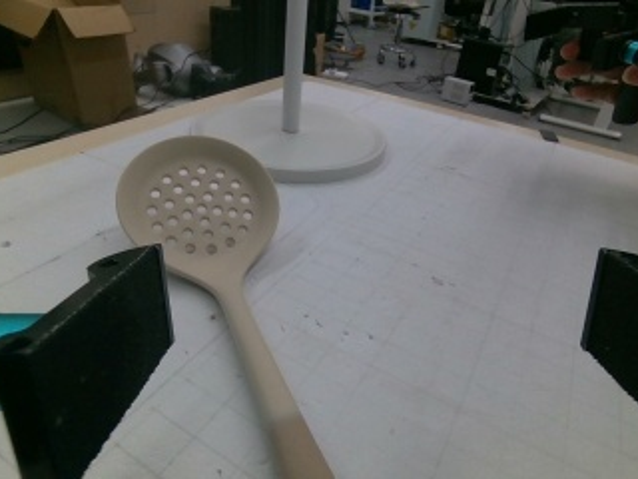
Looking at this photo, is the point at column 42, row 42 or the point at column 429, row 364 farther from where the picture was taken?
point at column 42, row 42
So how far away from us is the point at column 507, row 84 in this picture? [cm] Digits only.
299.9
Less than 20 centimeters between the lens and the point at column 329, row 254?
no
How do the point at column 242, row 356 and the point at column 527, row 212 compare, which is closer to the camera?
point at column 242, row 356
Quick check: how far is the point at column 527, row 212 from the point at column 507, row 84? [cm] Digits only.
303.6
How far does the point at column 202, row 438 lie from the point of view of this shot? [cm] Digits only.
18.6
